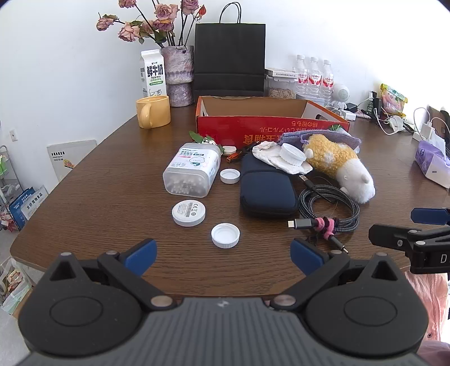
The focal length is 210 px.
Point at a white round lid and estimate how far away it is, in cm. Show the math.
Position in the image: (188, 212)
Edge pixels: (171, 213), (205, 213)
Size in the image = 205 - 171 = 34 px
Real size ≈ 4.0 cm
Distance from the camera = focal length * real size / size in the image = 210 * 4.0 / 34 = 24.7 cm
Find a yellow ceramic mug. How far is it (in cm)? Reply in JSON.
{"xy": [153, 109], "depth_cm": 50.8}
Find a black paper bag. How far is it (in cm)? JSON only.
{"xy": [228, 52], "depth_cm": 63.0}
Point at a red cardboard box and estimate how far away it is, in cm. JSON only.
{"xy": [236, 122], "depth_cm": 36.9}
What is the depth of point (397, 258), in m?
0.182
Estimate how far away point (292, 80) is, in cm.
65.2
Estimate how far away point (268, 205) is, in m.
0.236
